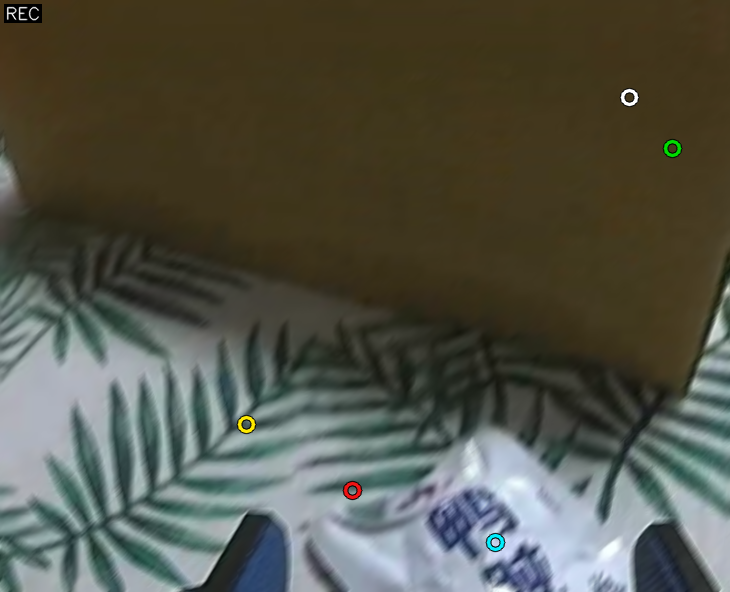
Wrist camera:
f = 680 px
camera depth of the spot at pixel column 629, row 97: 139 millimetres
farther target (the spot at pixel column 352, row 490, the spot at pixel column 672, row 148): The spot at pixel column 352, row 490
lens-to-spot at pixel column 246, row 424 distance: 195 millimetres
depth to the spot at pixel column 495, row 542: 137 millimetres
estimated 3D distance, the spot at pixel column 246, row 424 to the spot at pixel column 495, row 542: 87 millimetres
